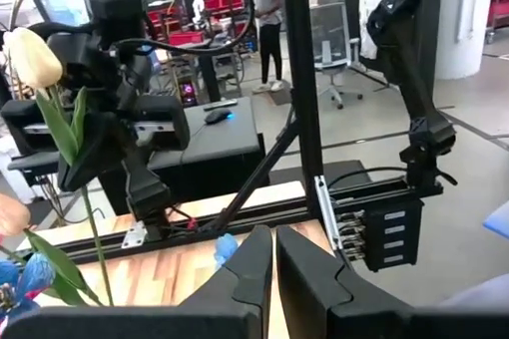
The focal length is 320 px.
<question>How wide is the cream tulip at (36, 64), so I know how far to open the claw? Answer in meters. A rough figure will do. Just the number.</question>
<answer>0.03</answer>
